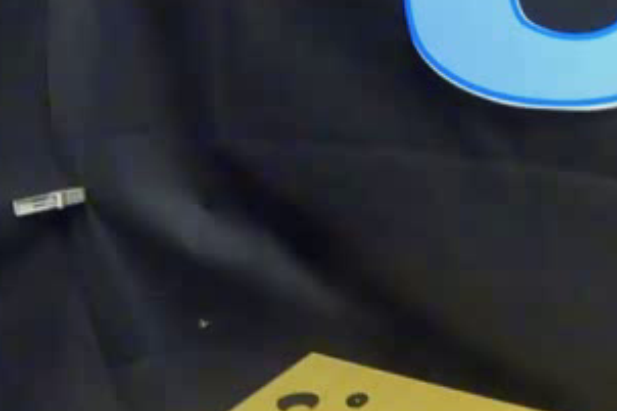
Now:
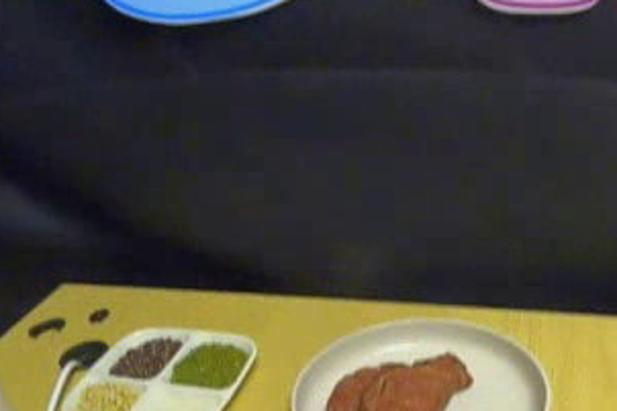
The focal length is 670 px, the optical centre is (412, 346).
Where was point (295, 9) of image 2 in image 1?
out of view
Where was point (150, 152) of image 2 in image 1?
[448, 235]
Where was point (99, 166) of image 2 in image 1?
[384, 238]
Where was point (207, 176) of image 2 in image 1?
[508, 273]
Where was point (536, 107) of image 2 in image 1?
out of view
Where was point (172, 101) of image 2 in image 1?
[486, 185]
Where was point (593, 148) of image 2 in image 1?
out of view
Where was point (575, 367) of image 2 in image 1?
out of view
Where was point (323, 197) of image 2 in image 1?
out of view
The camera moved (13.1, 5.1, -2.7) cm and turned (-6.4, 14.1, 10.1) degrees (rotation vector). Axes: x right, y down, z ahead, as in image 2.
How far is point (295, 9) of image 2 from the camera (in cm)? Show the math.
Same point in image 1: out of view, so can't triangulate
Estimated depth ≈ 54.9 cm
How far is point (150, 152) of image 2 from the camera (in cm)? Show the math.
Same point in image 1: (448, 235)
Lens distortion: too large to triangulate
Estimated depth ≈ 66.6 cm
